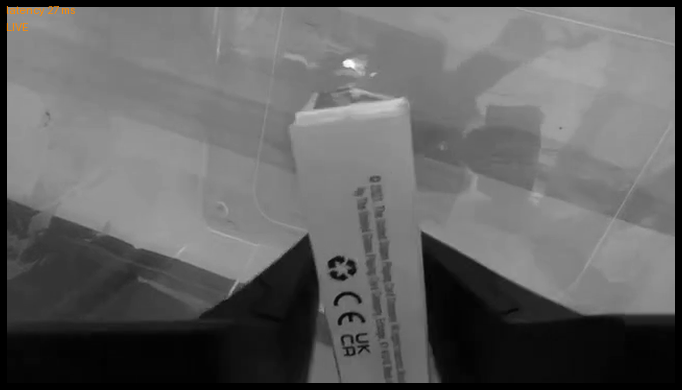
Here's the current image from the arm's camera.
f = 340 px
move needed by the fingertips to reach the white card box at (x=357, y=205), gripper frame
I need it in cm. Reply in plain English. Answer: In the end effector's own frame, reaching the white card box at (x=357, y=205) takes a move of 0.7 cm left, 2.8 cm up and 2.9 cm back.
